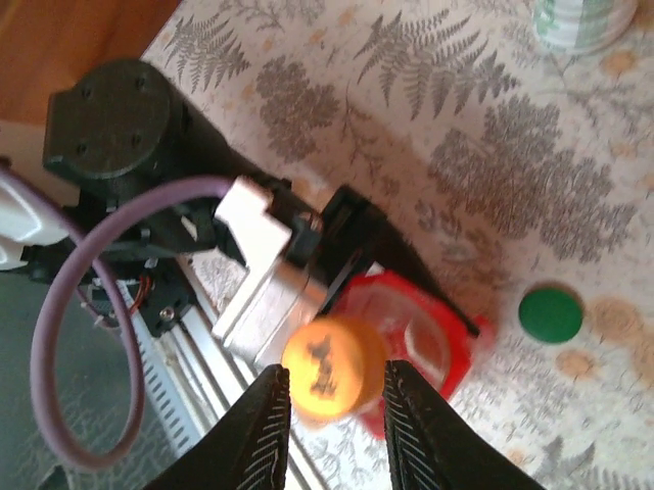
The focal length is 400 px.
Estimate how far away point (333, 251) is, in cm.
20.4
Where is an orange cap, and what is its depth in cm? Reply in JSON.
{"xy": [334, 356], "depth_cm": 11.4}
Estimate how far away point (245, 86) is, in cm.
45.0
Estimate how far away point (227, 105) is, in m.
0.458
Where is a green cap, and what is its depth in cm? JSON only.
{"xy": [550, 313], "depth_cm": 27.8}
